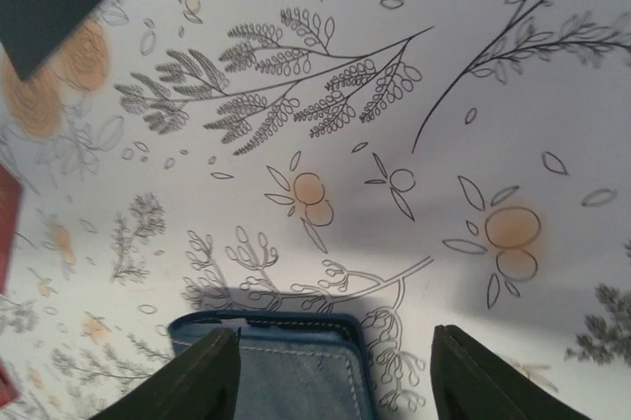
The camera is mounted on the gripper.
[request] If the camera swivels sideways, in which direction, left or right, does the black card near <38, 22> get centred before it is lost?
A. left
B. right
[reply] A
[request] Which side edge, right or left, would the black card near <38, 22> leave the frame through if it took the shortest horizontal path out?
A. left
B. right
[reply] A
